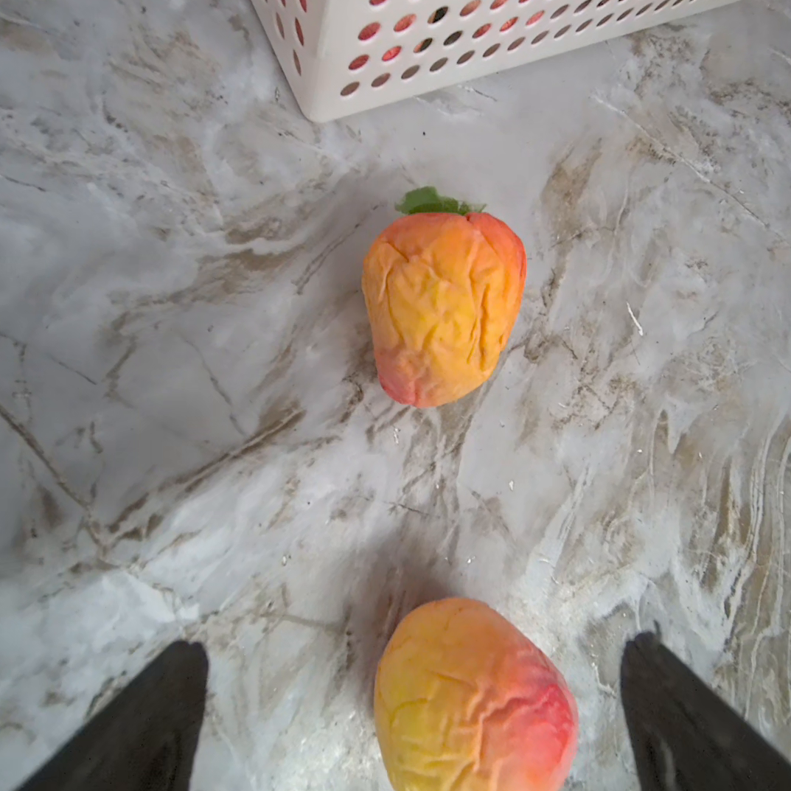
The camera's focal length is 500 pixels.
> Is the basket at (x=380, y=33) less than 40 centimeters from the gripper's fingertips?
Yep.
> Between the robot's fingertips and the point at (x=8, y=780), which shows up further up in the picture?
The robot's fingertips.
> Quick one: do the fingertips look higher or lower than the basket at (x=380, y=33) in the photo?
Lower.
